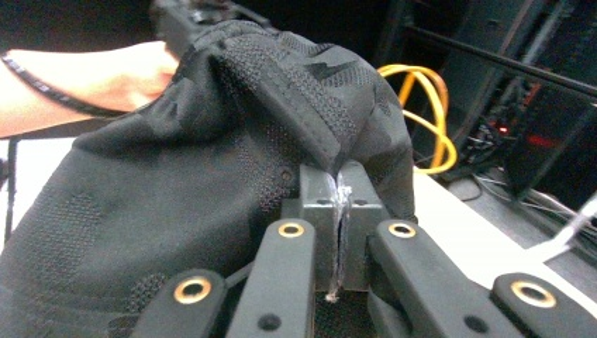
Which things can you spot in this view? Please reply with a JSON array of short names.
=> ["dark patterned cloth", "gripper", "yellow cable", "person's arm", "white table", "dark racks or shelving"]
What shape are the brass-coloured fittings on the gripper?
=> They are round, like small rings.
Q: distance between the point at 137,235 and the point at 521,164 (cm)? Round it.
=> approximately 210 centimetres
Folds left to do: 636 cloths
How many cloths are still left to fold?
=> 636 cloths
What's the camera's distance to the point at 403,52 (cm)? Round it.
=> approximately 162 centimetres
Depth estimate for the point at 175,175, please. I need it in cm. Round it.
=> approximately 11 centimetres
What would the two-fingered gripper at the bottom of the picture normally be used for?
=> It is normally used for grasping and holding objects.
